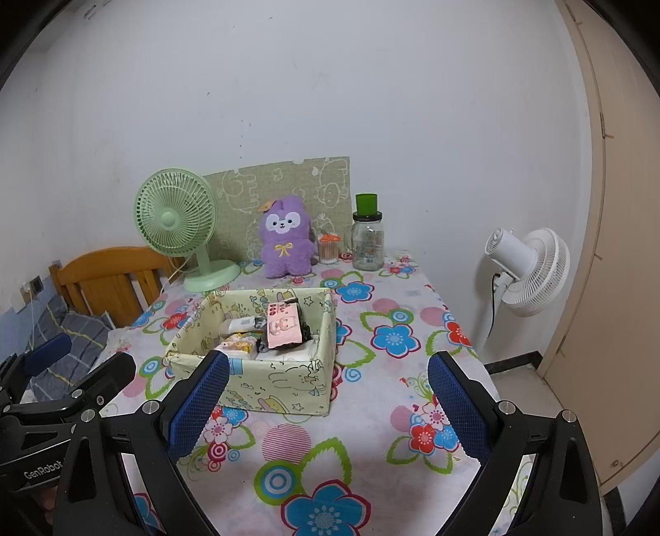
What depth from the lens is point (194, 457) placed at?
218 millimetres

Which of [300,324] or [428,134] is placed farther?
[428,134]

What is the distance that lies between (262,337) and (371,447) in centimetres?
19.0

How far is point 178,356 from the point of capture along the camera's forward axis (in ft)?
0.800

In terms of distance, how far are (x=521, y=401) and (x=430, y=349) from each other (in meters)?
1.071

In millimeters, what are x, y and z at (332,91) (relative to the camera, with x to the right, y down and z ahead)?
(11, -512, 539)

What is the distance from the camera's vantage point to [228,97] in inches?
20.97

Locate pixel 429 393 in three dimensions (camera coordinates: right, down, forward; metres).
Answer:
(0.131, 0.144, 0.289)

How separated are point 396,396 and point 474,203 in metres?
0.665

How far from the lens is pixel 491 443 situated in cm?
5.3

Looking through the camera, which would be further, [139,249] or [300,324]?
[139,249]

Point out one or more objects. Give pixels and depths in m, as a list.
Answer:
- pale yellow cartoon-print fabric box (272,386): 0.249 m
- white floor fan (524,268): 0.564 m
- green lid (367,204): 0.557 m
- pink packet (283,328): 0.288 m
- purple plush toy (286,239): 0.609 m
- green desk fan (177,223): 0.476 m

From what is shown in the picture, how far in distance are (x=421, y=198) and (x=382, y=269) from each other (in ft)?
0.846

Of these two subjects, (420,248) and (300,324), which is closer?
(300,324)

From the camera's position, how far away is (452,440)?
221 millimetres

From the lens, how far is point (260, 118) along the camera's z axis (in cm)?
57.1

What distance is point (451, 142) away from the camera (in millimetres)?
595

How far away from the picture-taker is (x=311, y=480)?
203 mm
